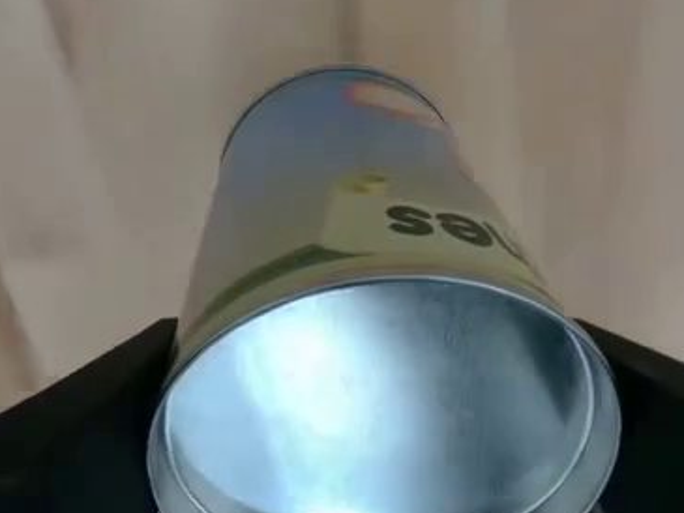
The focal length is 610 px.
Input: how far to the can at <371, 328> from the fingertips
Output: 1.8 centimeters
